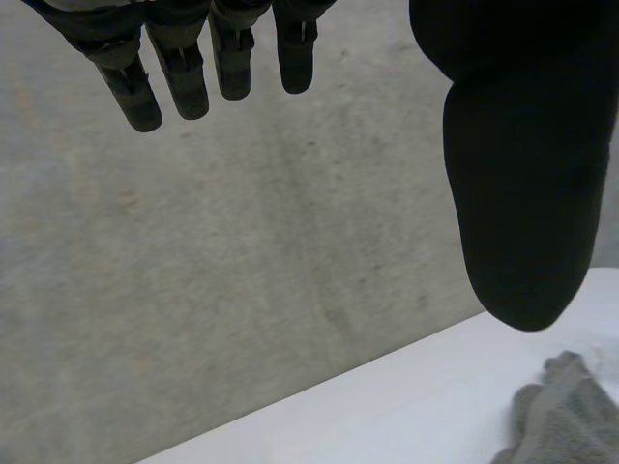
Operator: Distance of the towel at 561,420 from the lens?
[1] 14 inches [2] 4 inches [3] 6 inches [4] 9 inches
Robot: 1
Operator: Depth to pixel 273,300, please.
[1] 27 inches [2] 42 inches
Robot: 1
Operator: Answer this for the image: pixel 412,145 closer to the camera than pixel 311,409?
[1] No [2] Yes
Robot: 1
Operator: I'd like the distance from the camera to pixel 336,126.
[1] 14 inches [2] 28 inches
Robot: 2
